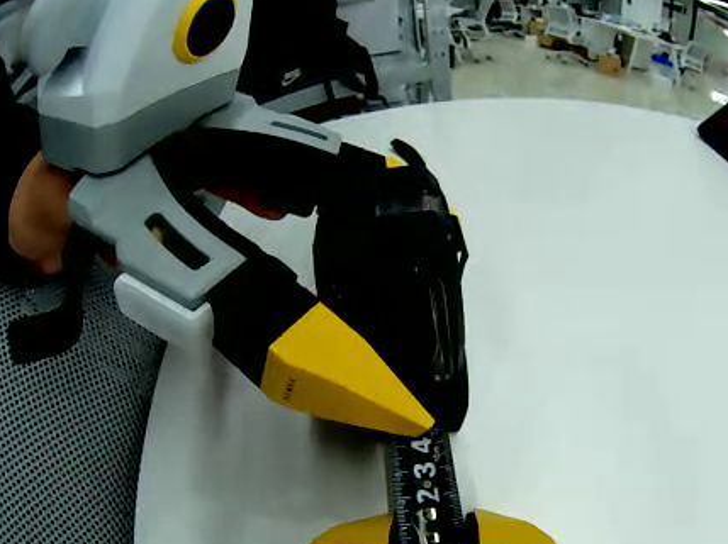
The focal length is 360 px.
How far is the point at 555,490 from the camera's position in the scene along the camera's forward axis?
10.5 cm

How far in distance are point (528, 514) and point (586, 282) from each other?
5.12 inches

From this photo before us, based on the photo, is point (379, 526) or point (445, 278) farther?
point (445, 278)

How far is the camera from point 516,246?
0.202 m

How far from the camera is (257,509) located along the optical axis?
0.421ft

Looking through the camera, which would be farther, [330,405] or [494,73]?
[494,73]

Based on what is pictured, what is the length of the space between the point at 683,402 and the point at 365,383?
0.151 meters

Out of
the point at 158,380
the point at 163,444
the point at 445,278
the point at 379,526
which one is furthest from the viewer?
the point at 158,380

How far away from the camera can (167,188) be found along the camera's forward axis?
0.383 feet

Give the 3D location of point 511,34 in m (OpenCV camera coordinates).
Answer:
(1.610, -3.097, 3.530)

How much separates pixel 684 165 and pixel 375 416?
1.274ft

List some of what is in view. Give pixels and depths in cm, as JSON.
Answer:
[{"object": "blade", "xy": [425, 473], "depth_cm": 10.1}]

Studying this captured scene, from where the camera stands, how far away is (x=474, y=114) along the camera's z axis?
364mm

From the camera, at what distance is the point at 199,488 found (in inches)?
5.50

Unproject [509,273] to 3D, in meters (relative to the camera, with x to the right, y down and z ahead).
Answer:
(0.080, -0.001, 0.188)

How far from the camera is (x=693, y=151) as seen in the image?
0.888ft

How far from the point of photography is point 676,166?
24.8 centimetres

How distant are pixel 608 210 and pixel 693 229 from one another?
0.248 ft
